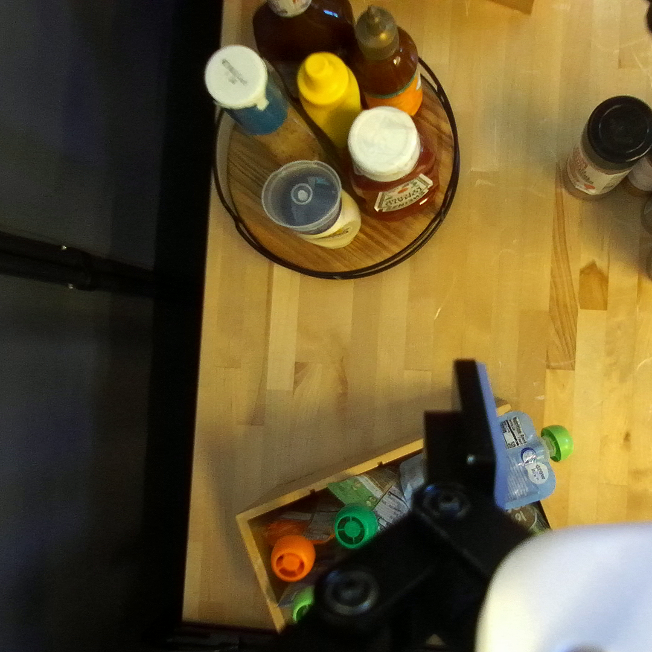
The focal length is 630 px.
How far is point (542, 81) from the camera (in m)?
0.638
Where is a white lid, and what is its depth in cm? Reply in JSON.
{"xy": [384, 134], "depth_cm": 46.8}
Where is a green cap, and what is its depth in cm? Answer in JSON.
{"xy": [356, 521], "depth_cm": 47.8}
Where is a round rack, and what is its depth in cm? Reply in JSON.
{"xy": [388, 241], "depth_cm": 62.4}
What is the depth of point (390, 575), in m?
0.098
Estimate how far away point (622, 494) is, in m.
0.619
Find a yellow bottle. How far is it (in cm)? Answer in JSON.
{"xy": [328, 87], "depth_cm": 48.2}
